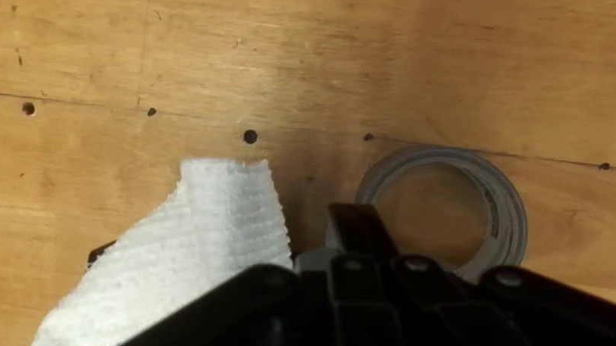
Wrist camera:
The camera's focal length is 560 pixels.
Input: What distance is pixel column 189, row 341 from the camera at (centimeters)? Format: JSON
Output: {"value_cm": 9.8}
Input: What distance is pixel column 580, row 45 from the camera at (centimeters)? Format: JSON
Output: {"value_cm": 35.8}
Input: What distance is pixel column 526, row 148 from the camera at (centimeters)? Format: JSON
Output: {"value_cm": 36.4}
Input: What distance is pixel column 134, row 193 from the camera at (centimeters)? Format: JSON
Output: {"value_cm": 37.4}
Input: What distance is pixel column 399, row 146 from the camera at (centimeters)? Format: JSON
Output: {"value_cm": 36.6}
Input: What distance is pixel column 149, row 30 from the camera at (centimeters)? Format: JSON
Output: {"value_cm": 36.6}
